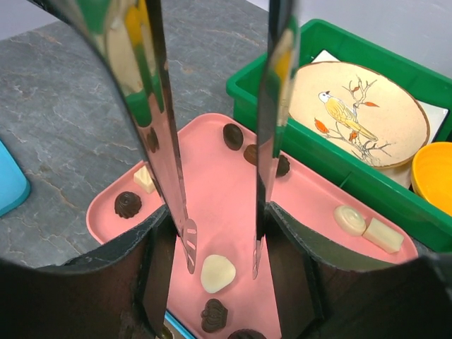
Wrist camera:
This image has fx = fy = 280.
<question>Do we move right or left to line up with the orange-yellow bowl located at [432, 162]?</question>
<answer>Right</answer>
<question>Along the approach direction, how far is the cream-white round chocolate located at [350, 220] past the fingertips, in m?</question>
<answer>About 0.072 metres</answer>
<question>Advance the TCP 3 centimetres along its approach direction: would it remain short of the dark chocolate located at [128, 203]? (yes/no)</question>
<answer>Yes</answer>
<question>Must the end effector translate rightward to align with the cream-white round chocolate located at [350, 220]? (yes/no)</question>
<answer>Yes</answer>
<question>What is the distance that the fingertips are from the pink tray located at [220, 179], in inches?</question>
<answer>About 7.2 inches</answer>
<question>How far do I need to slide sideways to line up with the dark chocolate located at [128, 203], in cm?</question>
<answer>9.9 centimetres left</answer>
